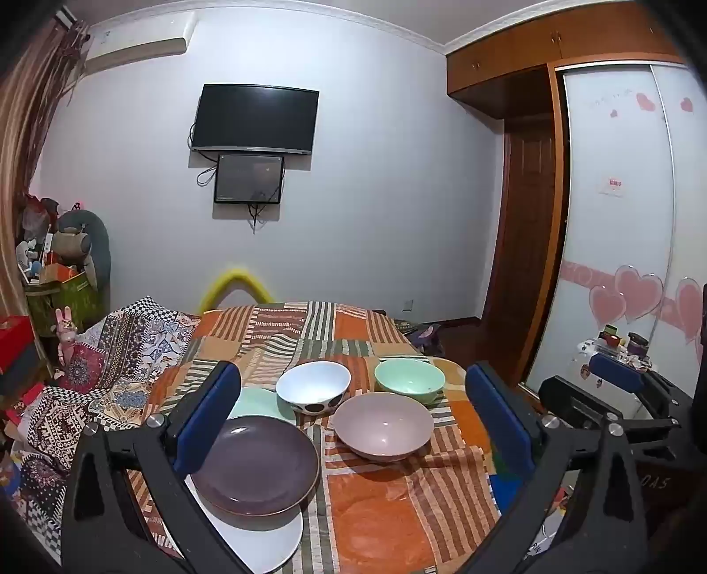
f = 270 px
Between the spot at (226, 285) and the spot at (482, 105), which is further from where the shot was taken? spot at (482, 105)
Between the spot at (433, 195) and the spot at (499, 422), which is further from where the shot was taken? spot at (433, 195)
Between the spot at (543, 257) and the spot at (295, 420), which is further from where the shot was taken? spot at (543, 257)
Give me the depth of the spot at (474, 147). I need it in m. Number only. 1.98
